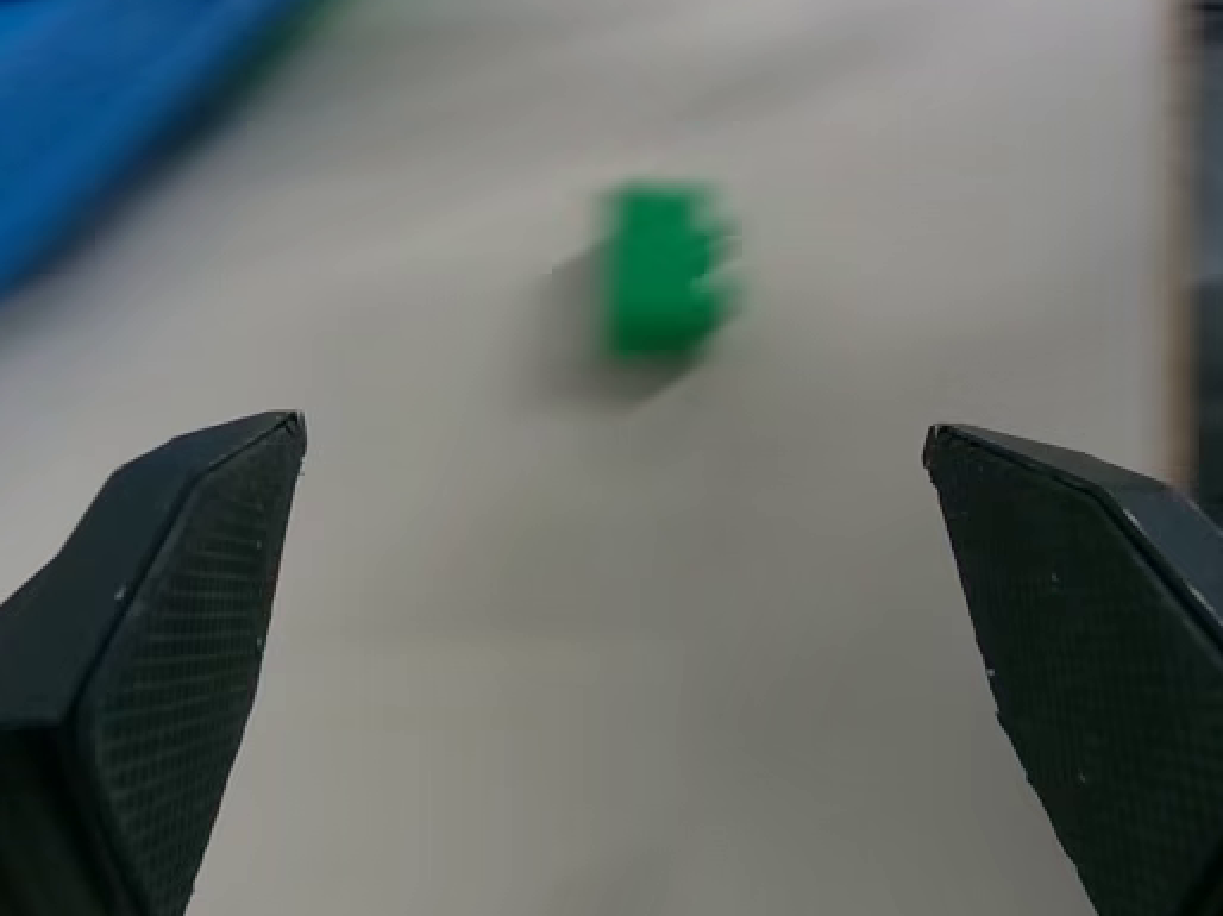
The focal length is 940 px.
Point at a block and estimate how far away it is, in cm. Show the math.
Pixel: (669, 267)
Endpoints: (598, 274), (726, 274)
Span in pixels = 726 - 598 = 128 px
Actual span ≈ 2.4 cm
Distance = focal length * actual span / span in pixels = 940 * 2.4 / 128 = 17.6 cm
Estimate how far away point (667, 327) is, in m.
0.17
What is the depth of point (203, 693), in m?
0.07
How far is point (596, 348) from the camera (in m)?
0.18
